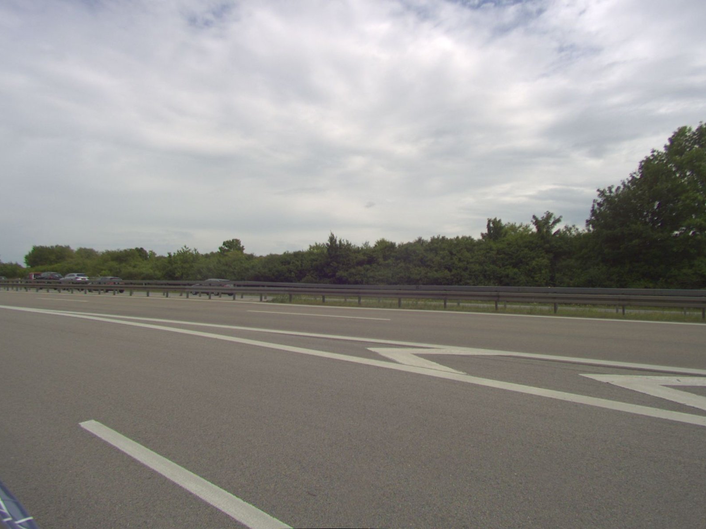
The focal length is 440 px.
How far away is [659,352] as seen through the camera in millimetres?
7787

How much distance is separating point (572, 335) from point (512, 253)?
27808 millimetres

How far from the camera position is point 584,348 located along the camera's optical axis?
822 cm

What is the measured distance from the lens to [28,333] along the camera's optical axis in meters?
10.7

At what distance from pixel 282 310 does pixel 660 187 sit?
1045 inches

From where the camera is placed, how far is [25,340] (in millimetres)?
9545

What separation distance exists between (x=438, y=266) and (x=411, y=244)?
6.83 m

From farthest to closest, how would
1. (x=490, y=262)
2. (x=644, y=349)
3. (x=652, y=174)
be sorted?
(x=490, y=262)
(x=652, y=174)
(x=644, y=349)

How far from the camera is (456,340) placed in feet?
30.4

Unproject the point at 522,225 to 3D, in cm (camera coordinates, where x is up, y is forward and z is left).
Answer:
(490, 5827, -2208)

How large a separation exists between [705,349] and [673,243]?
1015 inches

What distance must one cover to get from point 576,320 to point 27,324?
1645cm

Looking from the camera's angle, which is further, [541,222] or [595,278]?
[541,222]

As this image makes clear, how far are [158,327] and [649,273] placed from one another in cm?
3158

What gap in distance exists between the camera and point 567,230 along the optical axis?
36581 millimetres

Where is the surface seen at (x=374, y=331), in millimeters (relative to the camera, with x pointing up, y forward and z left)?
(-1576, 10658, -526)

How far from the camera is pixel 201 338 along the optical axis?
381 inches

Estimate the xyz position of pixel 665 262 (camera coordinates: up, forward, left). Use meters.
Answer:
(0.12, 30.71, -21.23)

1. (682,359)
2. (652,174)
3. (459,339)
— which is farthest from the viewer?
(652,174)

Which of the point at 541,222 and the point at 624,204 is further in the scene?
the point at 541,222

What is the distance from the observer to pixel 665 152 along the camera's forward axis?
106 feet

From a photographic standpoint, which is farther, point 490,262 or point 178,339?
point 490,262

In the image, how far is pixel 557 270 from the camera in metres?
34.8
